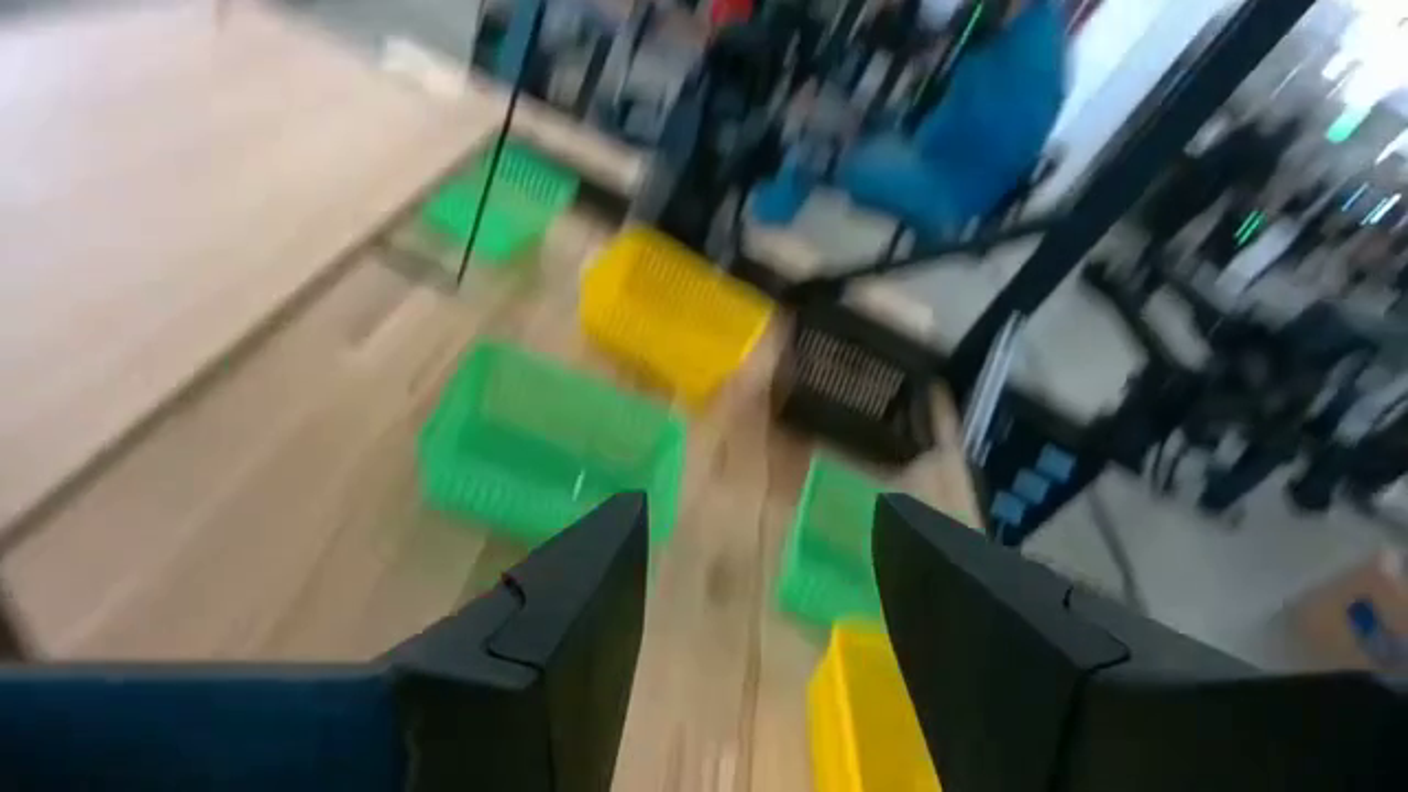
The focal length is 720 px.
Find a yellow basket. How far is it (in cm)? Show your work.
Position in the image: (672, 315)
Edges: (593, 266), (742, 359)
Size in pixels = sqrt((742 - 593)^2 + (359 - 266)^2) = 176 px
Actual size: about 14.7 cm
Distance = focal length * actual size / size in pixels = 720 * 14.7 / 176 = 60.1 cm
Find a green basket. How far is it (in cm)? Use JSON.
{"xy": [828, 592], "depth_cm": 46.6}
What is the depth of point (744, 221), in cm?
77.6
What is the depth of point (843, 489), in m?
0.545
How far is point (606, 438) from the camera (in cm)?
51.2
